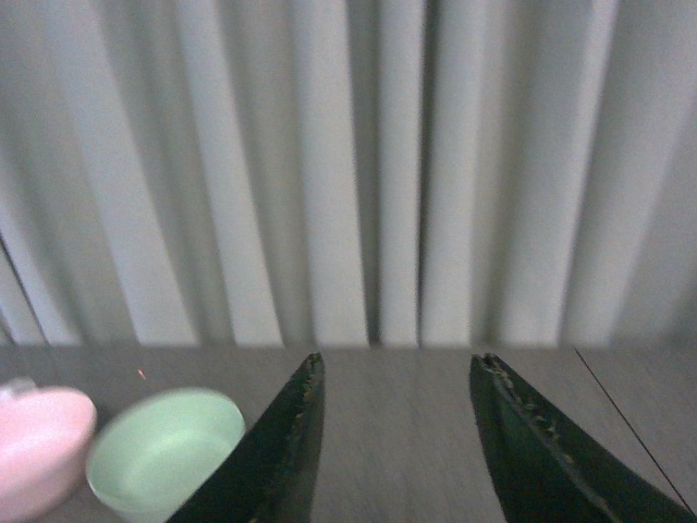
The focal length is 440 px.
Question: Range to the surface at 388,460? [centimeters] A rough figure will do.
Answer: It's 38 centimeters away.

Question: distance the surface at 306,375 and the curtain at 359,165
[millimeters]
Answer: Close to 400 millimeters.

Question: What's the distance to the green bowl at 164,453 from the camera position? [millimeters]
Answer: The camera is 384 millimeters from the green bowl at 164,453.

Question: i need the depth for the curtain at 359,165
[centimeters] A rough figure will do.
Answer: The curtain at 359,165 sits about 46 centimeters away.

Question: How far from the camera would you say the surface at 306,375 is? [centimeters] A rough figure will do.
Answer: About 9 centimeters.

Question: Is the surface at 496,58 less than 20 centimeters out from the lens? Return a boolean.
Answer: False

